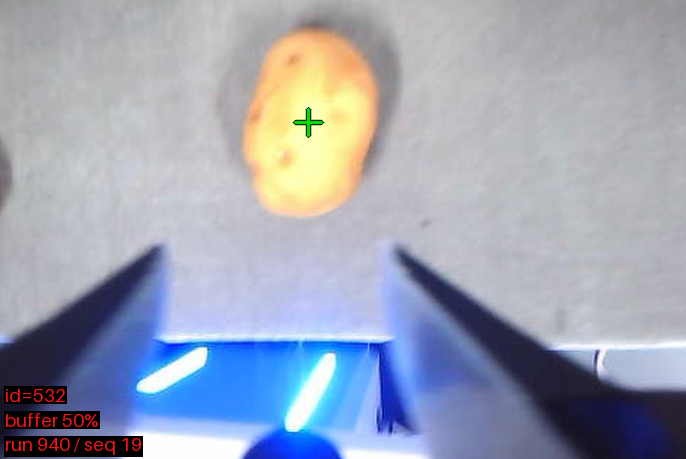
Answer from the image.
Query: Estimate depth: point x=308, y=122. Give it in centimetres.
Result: 29.7 centimetres
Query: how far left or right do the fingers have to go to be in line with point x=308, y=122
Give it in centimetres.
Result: 1.2 centimetres right
